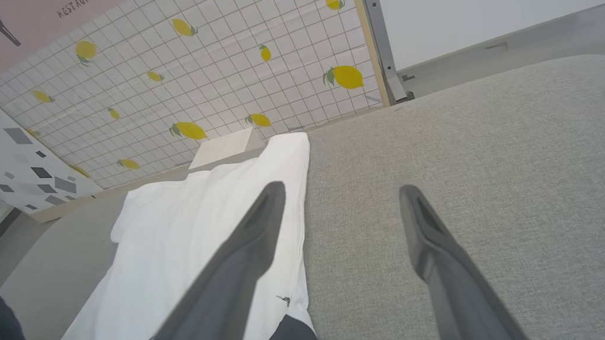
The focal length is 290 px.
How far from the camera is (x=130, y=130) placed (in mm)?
1109

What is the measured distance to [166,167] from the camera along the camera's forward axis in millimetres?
1226

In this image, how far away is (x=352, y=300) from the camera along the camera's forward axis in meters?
0.244

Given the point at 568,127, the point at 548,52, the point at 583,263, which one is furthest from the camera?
the point at 548,52

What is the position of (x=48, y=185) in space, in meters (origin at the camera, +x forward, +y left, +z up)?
(1.377, 1.125, -0.070)

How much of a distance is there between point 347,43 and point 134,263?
73.2 centimetres

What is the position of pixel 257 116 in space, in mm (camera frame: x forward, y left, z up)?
(1024, 151, 185)

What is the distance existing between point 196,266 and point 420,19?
0.990 m

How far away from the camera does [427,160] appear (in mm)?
316

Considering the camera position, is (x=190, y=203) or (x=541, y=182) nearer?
(x=541, y=182)

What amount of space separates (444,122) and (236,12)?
0.676 metres

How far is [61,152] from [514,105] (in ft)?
4.889

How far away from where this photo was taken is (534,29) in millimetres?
903

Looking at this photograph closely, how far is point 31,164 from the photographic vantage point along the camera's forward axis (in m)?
1.283

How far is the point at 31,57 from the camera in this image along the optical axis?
0.929 meters

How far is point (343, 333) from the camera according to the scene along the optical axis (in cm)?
23.1

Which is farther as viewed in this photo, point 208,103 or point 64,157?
point 64,157

